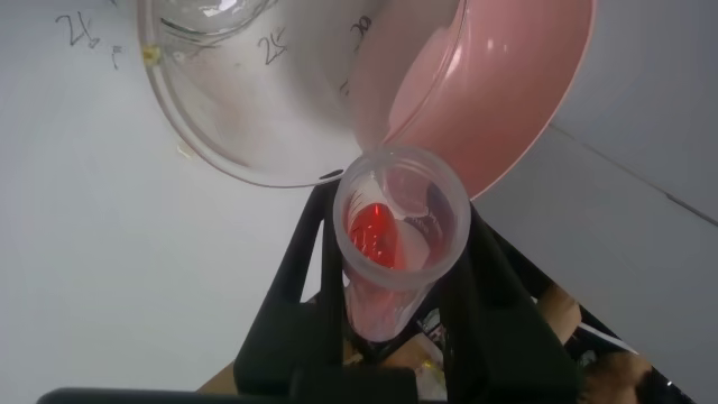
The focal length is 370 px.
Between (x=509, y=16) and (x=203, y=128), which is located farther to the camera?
(x=509, y=16)

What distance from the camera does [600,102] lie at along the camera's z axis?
0.310 metres

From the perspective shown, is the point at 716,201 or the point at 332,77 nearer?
the point at 332,77

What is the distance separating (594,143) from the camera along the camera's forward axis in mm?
350

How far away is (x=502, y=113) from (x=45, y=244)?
28.0 cm

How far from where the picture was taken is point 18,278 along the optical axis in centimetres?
18.5

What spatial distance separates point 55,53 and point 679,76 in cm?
34.9

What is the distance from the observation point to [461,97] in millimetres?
258

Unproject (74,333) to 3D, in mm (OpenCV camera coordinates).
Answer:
(-179, 81, 229)

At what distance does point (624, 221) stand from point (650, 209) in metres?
0.047

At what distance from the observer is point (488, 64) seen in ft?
0.797

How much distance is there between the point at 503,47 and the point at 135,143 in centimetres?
22.2

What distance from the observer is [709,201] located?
0.287 meters

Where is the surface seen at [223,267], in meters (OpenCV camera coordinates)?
(-0.098, 0.045, 0.268)

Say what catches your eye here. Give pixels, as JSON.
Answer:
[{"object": "beaker", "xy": [241, 112]}]

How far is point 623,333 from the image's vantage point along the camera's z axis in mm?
567

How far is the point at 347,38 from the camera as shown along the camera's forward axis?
202 millimetres

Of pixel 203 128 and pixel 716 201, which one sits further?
pixel 716 201
